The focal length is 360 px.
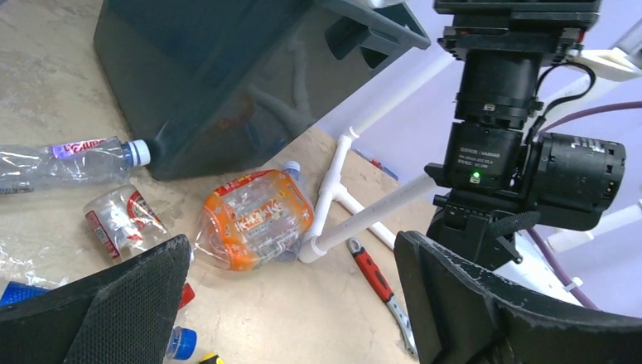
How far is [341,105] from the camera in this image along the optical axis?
83.9 centimetres

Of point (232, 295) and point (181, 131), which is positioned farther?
point (232, 295)

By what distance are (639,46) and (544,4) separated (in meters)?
0.074

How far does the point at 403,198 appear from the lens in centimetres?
46.8

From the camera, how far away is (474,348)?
8.5 cm

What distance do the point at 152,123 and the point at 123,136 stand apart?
2.92 inches

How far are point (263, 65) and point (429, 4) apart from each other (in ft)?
1.623

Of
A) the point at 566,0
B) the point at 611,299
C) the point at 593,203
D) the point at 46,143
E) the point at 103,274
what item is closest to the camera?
the point at 103,274

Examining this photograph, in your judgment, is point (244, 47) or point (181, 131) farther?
point (181, 131)

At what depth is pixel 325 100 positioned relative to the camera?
49.0 centimetres

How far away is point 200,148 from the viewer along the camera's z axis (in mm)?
443

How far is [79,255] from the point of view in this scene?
37.8 cm

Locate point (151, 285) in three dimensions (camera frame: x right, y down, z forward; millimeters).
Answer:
(-51, 31, 106)

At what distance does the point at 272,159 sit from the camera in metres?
0.680

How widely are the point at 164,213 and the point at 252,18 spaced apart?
0.283 meters

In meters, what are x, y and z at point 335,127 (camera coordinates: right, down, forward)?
(0.036, -0.135, 0.883)

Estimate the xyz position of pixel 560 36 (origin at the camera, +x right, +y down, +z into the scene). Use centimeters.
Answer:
(16.5, -10.0, 24.5)

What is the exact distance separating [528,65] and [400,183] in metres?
0.750

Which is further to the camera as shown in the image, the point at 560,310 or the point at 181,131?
the point at 181,131

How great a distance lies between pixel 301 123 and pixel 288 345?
0.315 meters

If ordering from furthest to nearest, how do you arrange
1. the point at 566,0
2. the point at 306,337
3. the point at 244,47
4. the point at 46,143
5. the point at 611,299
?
the point at 611,299
the point at 306,337
the point at 46,143
the point at 244,47
the point at 566,0

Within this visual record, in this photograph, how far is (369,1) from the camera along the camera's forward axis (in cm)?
31.3

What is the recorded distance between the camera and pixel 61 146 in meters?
0.404
